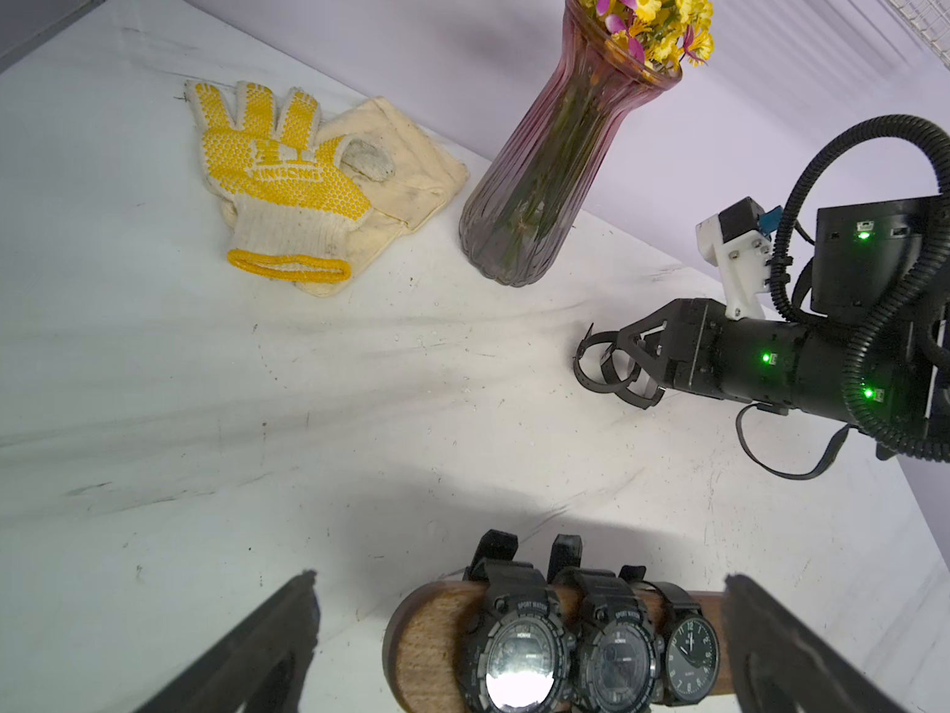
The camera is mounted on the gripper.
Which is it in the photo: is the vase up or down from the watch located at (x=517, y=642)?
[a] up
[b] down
a
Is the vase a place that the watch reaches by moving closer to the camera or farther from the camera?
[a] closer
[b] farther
b
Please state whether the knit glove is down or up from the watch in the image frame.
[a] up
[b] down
a
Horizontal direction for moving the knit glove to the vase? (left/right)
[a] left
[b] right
b
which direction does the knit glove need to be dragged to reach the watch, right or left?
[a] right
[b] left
a
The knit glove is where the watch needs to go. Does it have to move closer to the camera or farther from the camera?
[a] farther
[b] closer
a
